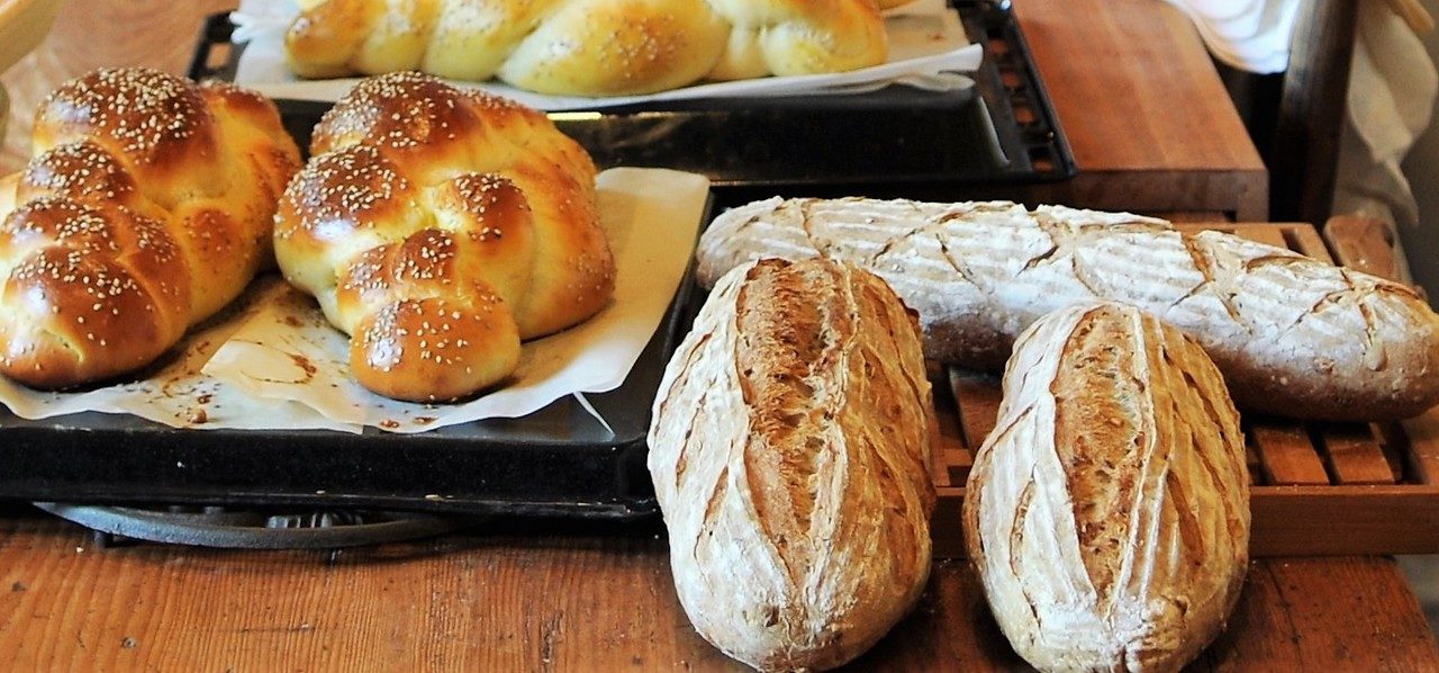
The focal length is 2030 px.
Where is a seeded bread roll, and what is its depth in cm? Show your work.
Position in the image: (442, 234)
Opposite edges: (309, 159), (591, 314)
Size in pixels = sqrt((591 - 309)^2 + (314 - 159)^2) = 322 px
Real size: about 16.5 cm
Distance from the camera = focal length * real size / size in pixels = 2030 * 16.5 / 322 = 104.0 cm
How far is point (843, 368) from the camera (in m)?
0.901
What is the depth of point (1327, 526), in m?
0.951
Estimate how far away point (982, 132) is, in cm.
126.1
